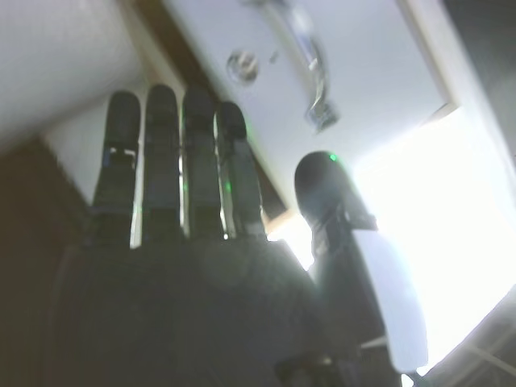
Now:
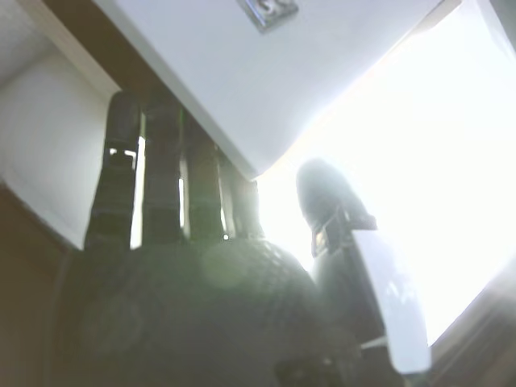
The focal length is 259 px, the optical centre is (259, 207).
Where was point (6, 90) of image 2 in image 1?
[90, 103]
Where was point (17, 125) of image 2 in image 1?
[92, 132]
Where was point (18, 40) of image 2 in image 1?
[115, 69]
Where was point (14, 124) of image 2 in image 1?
[89, 131]
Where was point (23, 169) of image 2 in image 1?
[88, 169]
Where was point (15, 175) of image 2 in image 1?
[80, 172]
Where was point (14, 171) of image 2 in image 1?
[80, 168]
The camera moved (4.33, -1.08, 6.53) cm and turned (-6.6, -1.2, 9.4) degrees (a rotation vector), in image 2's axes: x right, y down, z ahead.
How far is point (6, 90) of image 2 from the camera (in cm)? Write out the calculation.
Match in image 1: (90, 103)
Lens distortion: too large to triangulate
Depth ≈ 29.9 cm
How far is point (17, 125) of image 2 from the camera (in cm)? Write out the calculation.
Match in image 1: (92, 132)
Lens distortion: too large to triangulate
Depth ≈ 30.7 cm
